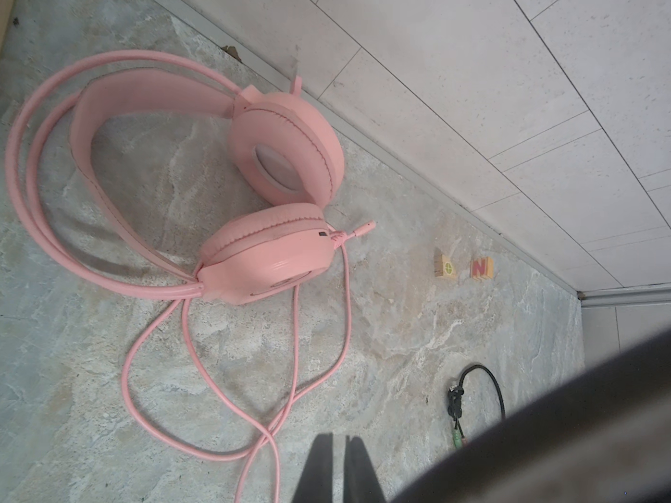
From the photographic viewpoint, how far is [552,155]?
44.1cm

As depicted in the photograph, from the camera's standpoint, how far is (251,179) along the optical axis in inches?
12.27

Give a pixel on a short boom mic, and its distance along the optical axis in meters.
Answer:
(359, 230), 0.373 meters

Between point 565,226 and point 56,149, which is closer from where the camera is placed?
point 56,149

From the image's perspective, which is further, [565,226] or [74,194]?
[565,226]

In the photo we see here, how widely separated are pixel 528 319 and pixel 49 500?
2.205 ft

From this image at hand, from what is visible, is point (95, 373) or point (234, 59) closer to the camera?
point (95, 373)

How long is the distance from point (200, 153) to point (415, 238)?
290 mm

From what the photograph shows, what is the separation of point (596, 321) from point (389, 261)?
0.682 m

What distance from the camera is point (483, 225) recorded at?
585mm

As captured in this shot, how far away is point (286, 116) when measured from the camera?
24.5 cm

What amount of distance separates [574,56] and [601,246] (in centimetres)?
42.9

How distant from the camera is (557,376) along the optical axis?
0.626m

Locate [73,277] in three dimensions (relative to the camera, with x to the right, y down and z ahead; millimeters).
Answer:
(-187, 18, 227)

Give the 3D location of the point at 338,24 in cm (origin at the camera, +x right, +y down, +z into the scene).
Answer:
(0.2, -21.5, 33.8)

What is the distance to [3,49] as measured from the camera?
231mm

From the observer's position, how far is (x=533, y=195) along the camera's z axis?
0.520 meters

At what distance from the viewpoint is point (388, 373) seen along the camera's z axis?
1.240 feet
